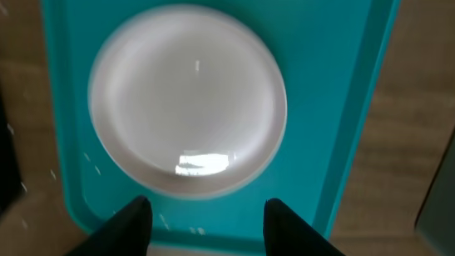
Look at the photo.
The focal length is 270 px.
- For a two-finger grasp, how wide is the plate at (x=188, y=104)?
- about 19.0 cm
